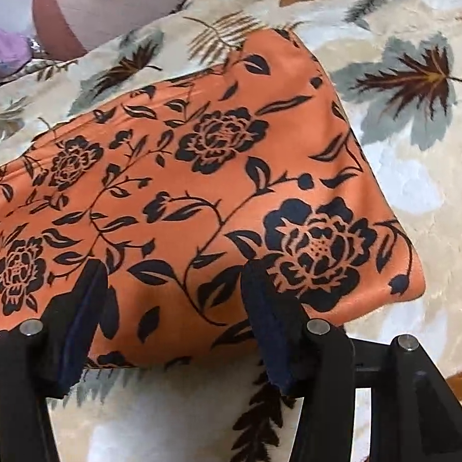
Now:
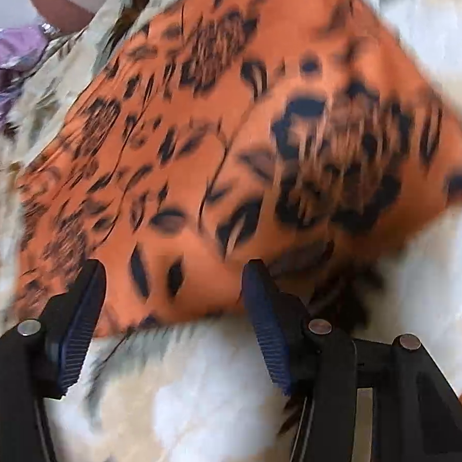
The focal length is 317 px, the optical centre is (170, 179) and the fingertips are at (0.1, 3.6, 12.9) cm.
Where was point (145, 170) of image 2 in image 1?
[128, 221]
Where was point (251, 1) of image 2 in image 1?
[261, 106]
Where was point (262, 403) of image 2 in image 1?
[205, 445]
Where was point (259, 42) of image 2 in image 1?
[265, 145]
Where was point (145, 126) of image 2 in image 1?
[131, 180]
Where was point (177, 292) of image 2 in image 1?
[146, 337]
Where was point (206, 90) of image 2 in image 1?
[206, 170]
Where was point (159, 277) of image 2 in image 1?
[130, 320]
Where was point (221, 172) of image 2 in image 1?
[212, 242]
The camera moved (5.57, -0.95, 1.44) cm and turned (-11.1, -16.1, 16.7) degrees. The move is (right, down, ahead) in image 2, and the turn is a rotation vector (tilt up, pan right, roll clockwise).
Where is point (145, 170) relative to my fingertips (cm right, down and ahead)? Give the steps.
Same point in image 1: (128, 221)
Lens distortion: small
Without the rotation = (128, 221) rotated by (11.1, 16.1, -16.7) degrees = (222, 157)
Parallax in x = 222 − 145 = 77 px
Pixels from centre = 222 − 170 = 52 px
Depth = (focal length × move right − pixels from centre × move ahead) ÷ parallax = (317 × 5.57 − 52 × 1.44) ÷ 77 = (1765.69 − 74.88) ÷ 77 = 1690.81 ÷ 77 = 22.0 cm
Right of the camera = (x − centre x) × depth ÷ focal length = (145 − 170) × 22.0 ÷ 317 = -1.7 cm
Down from the camera = (y − centre y) × depth ÷ focal length = (170 − 179) × 22.0 ÷ 317 = -0.6 cm
From the fingertips = (right, down, depth) − fingertips = (-1.7, -0.6, 22.0) − (0.1, 3.6, 12.9) = (-1.8, -4.2, 9.1) cm
Is that point where the fingertips would close? no
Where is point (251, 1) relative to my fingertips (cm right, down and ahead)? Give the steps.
Same point in image 1: (261, 106)
Lens distortion: too large to triangulate
Estimated depth ≈ 18.5 cm
Right of the camera ≈ 5.5 cm
Down from the camera ≈ -12.1 cm
From the fingertips = (right, down, depth) − fingertips = (5.5, -12.1, 18.5) − (0.1, 3.6, 12.9) = (5.4, -15.7, 5.6) cm
Is that point where the fingertips would close? no
